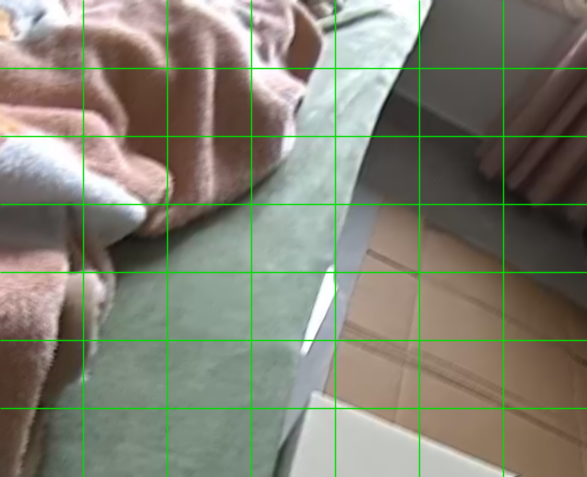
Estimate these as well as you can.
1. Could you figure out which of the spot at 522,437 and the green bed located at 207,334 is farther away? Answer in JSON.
{"value": "spot at 522,437"}
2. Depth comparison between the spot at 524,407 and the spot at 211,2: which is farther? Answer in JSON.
{"value": "spot at 524,407"}
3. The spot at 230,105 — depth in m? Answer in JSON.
{"value_m": 0.393}
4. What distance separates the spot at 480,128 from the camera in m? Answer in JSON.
{"value_m": 1.659}
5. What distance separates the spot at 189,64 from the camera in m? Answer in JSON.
{"value_m": 0.374}
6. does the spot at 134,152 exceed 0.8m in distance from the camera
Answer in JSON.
{"value": false}
